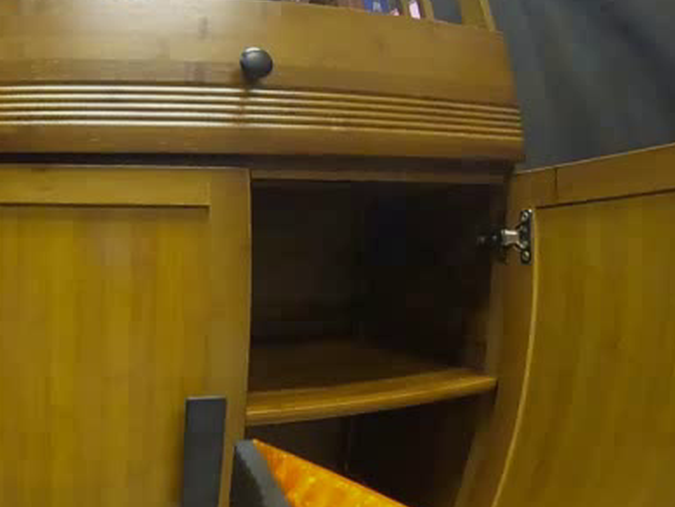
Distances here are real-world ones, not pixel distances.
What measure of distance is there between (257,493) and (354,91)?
1.269 feet

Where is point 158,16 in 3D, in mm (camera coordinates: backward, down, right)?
(-380, -210, -127)

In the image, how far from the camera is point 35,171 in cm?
34.7

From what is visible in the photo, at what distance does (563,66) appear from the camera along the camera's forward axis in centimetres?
130.7

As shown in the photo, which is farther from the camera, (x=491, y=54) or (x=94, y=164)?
(x=491, y=54)

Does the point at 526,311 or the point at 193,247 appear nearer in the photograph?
the point at 193,247

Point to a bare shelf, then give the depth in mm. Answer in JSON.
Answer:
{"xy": [363, 379], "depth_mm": 559}

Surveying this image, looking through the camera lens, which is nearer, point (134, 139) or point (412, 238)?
point (134, 139)

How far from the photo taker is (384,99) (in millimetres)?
462

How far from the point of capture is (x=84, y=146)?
351mm

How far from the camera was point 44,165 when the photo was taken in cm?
34.6

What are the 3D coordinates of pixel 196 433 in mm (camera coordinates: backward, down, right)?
(-392, 155, -95)

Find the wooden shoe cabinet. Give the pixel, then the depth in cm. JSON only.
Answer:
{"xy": [205, 75], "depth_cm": 39.3}

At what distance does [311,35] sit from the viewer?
43.6cm

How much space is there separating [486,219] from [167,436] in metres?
0.397

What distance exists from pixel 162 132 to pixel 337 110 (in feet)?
0.482

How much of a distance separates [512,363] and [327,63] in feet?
1.209

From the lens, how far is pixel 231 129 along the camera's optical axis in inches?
15.75

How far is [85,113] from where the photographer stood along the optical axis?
13.86 inches
